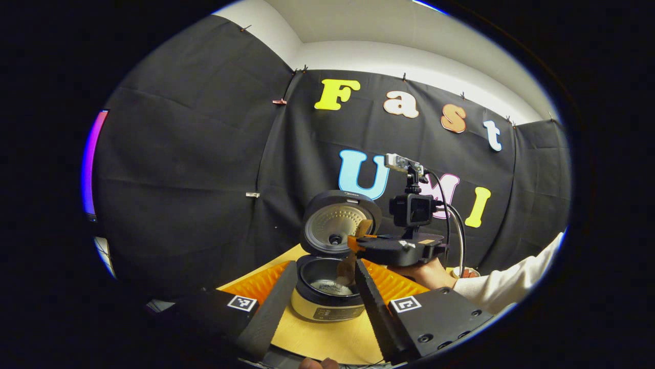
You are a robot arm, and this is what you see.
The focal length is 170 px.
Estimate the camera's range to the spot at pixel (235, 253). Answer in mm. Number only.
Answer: 857
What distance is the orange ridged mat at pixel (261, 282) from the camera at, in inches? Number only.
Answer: 3.9
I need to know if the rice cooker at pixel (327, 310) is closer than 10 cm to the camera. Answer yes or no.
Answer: No
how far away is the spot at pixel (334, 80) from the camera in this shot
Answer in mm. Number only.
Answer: 986
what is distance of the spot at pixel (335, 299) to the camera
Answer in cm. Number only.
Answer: 29.7
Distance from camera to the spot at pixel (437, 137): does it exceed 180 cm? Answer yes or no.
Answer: No
